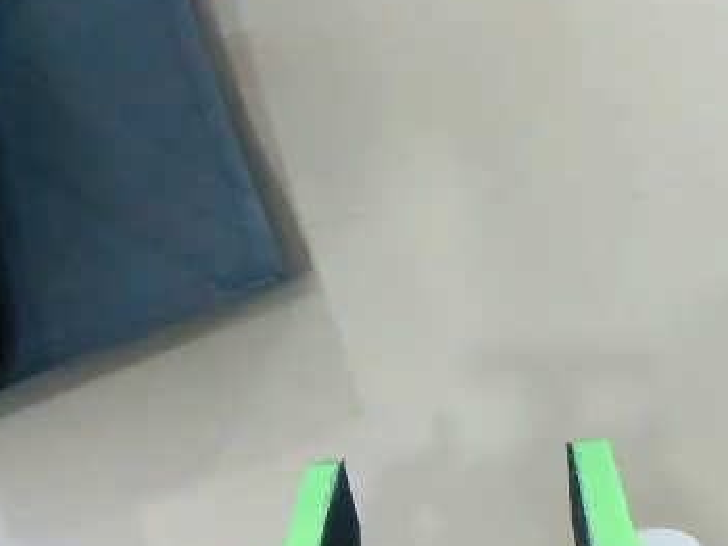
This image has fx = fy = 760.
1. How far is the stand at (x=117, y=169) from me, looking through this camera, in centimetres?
32.5
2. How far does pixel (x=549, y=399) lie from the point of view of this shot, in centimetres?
34.4
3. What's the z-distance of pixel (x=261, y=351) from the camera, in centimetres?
37.5
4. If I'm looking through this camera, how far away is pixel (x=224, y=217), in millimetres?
320
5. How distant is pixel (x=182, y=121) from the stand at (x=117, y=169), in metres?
0.036
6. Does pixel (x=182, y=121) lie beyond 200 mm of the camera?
Yes.
